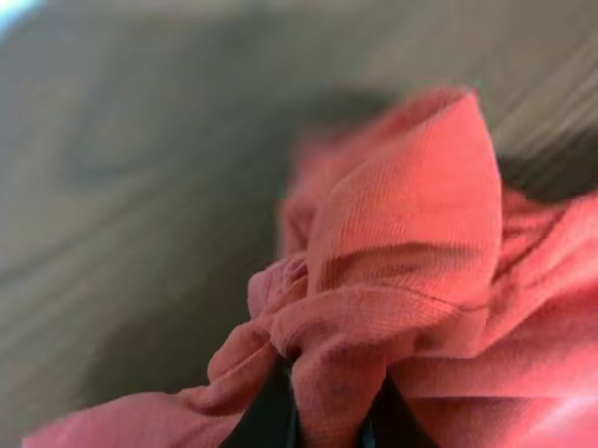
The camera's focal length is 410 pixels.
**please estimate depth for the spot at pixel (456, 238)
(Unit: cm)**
Approximately 10.3 centimeters

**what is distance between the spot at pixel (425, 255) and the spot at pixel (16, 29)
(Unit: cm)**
Approximately 26.7 centimeters

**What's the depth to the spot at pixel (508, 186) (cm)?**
Approximately 16.1 centimeters

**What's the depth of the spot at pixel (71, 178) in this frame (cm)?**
Approximately 20.9 centimeters

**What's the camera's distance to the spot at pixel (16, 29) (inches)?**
Approximately 9.5 inches

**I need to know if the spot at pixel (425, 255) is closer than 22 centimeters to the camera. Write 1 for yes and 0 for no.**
1

